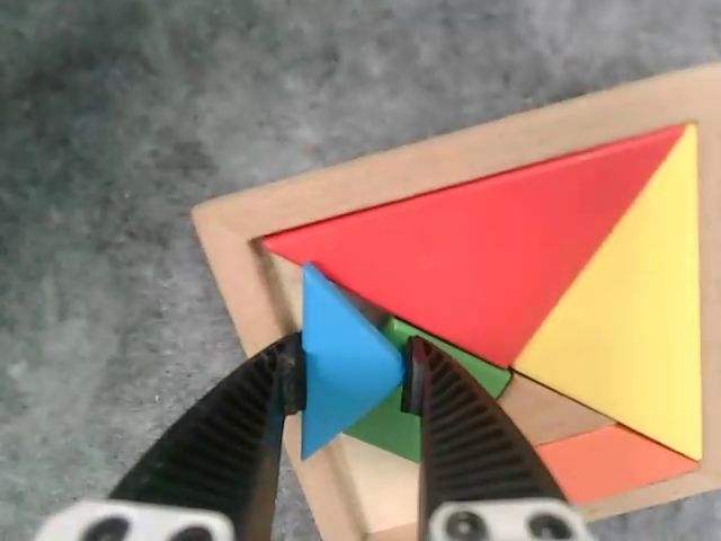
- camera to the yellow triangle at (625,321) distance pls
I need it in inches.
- 5.2 in
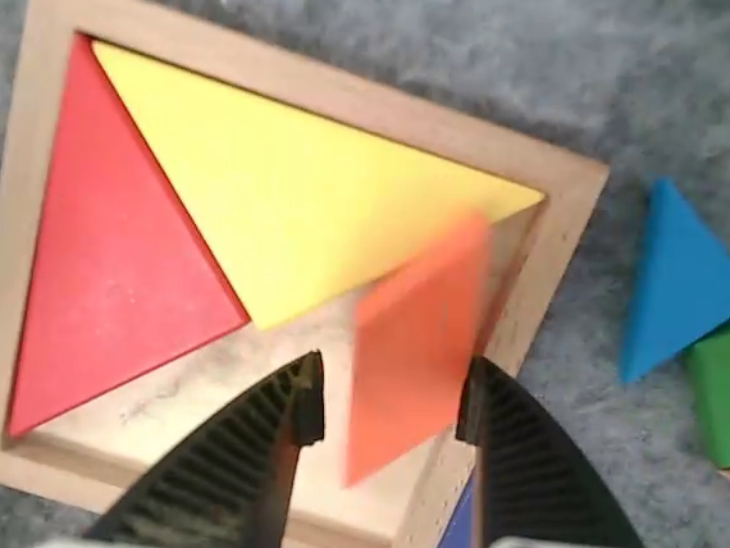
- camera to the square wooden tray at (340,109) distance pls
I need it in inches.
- 4.7 in
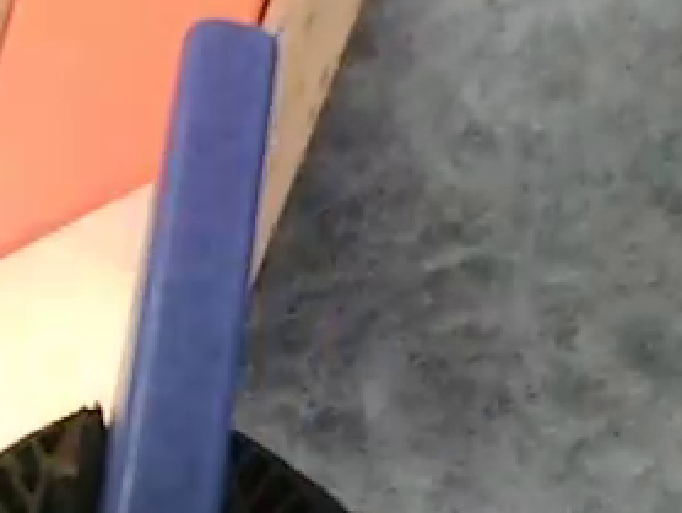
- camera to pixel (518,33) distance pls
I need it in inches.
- 5.3 in
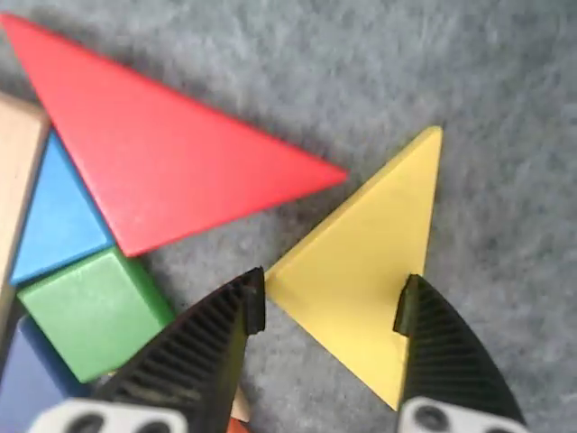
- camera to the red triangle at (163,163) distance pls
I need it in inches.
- 4.4 in
